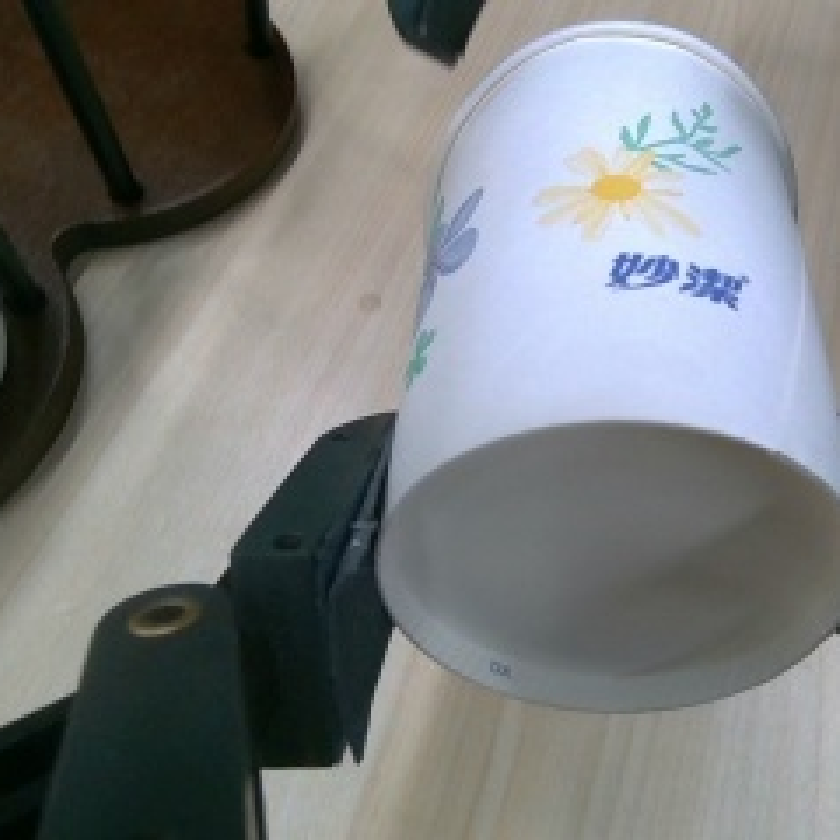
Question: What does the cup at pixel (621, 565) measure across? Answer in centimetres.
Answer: 4.3 centimetres

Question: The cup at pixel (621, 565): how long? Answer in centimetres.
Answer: 8.9 centimetres

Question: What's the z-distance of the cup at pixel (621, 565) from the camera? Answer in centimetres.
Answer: 7.2 centimetres

